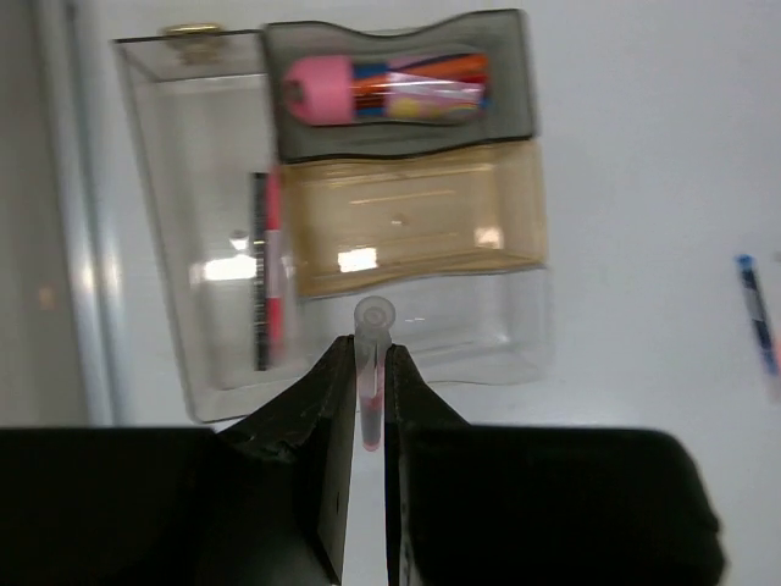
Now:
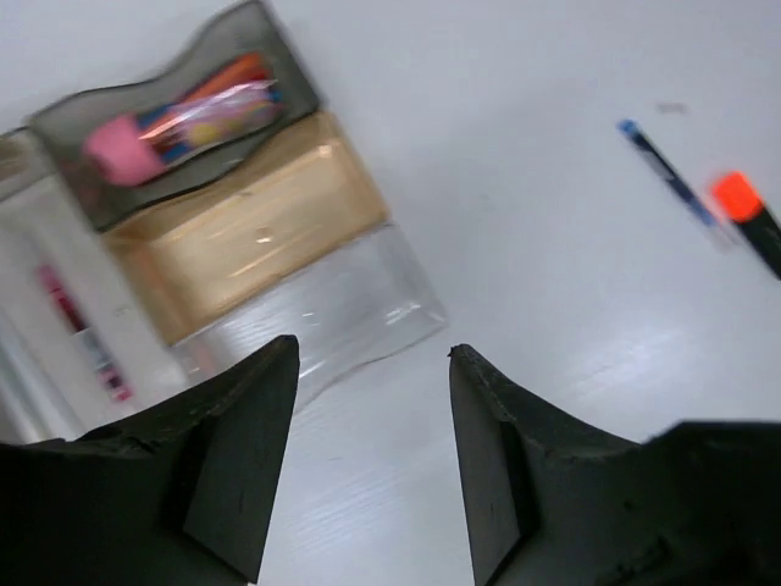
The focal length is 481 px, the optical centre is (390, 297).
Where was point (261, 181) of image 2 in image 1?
[421, 170]
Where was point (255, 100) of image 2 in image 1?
[465, 100]
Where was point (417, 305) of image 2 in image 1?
[506, 340]
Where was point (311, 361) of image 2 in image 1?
hidden
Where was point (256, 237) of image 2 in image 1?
[392, 219]
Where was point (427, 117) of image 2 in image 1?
[587, 178]
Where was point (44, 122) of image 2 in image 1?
[274, 33]
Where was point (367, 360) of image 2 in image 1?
[441, 374]
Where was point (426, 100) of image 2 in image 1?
[592, 163]
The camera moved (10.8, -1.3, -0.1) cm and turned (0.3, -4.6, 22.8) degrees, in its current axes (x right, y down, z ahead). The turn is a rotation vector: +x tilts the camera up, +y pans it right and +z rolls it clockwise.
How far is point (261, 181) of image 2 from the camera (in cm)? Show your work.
Same point in image 1: (421, 170)
Lens distortion: small
Without the rotation = (421, 170) rotated by (-0.3, 4.6, -22.8) degrees = (407, 162)
Shift in x = 407 - 261 = 146 px
Pixels from centre = 407 - 390 = 17 px
Depth = (focal length × move right - pixels from centre × move ahead) / shift = (481 × 10.8 - 17 × (-0.1)) / 146 = (5194.8 - (-1.7)) / 146 = 5196.5 / 146 = 35.6 cm
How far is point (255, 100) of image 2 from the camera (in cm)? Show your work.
Same point in image 1: (465, 100)
Lens distortion: small
Without the rotation = (465, 100) rotated by (-0.3, 4.6, -22.8) degrees = (421, 80)
Shift in x = 421 - 255 = 166 px
Pixels from centre = 421 - 390 = 31 px
Depth = (focal length × move right - pixels from centre × move ahead) / shift = (481 × 10.8 - 31 × (-0.1)) / 166 = (5194.8 - (-3.1)) / 166 = 5197.9 / 166 = 31.3 cm
